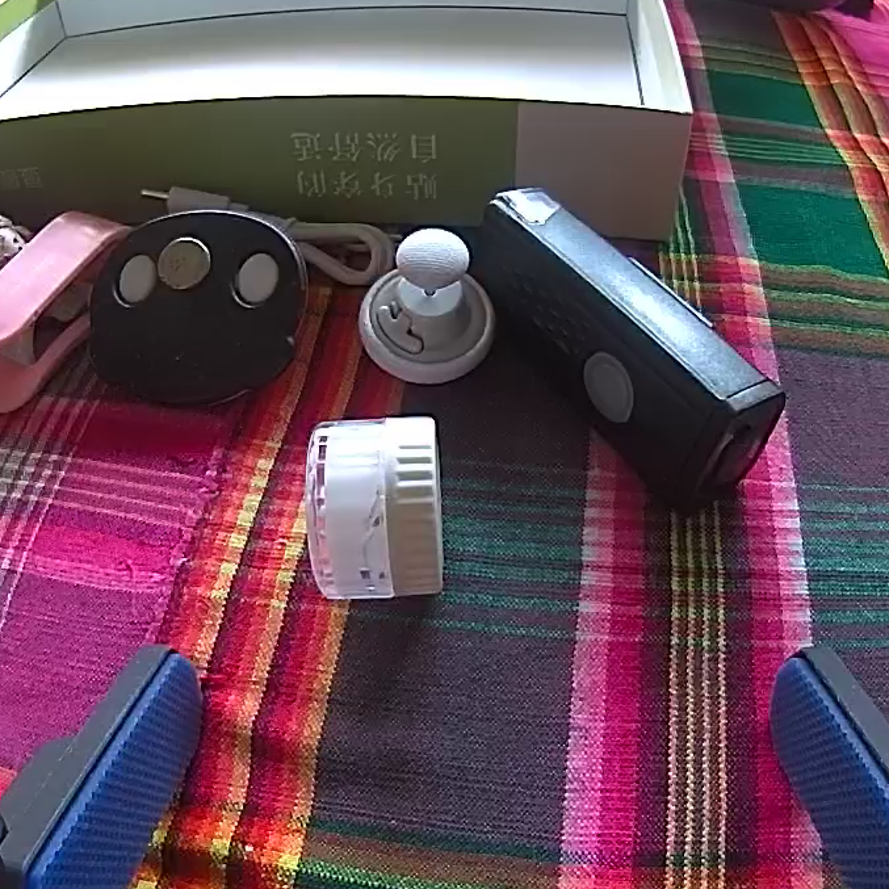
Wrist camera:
[request] After spinning the image half a turn, is the green-and-white box at <275, 138> on the right-hand side? Answer in JSON.
[reply] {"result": "yes"}
[request] Zoomed in at the bottom of this image and scrolling up, which of the pink clip at <32, 309> or the white ribbed cap at <376, 508> comes into view first? Answer in JSON.
[reply] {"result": "the white ribbed cap"}
[request] If you walked around to the far side and faced the camera, would the white ribbed cap at <376, 508> be on your left or right relative to the black oval disc at <196, 322>? Answer in JSON.
[reply] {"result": "left"}
[request] Suppose you stand behind the camera facing the same way. Which shoulder, left or right, is the pink clip at <32, 309> closer to? Answer in JSON.
[reply] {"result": "left"}
[request] Turning the picture a quarter turn counterclockwise, is the pink clip at <32, 309> then below or above the white ribbed cap at <376, 508>? Answer in JSON.
[reply] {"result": "below"}
